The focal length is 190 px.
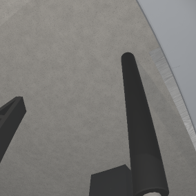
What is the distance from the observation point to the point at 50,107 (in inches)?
56.92

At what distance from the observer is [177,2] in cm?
20.2

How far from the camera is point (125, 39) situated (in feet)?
3.689

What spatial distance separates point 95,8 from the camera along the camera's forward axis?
103.5 cm

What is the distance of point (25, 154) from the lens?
1806 millimetres

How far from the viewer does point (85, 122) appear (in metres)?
1.499

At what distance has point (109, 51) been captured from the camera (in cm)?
117.4

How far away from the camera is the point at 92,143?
1.624 m
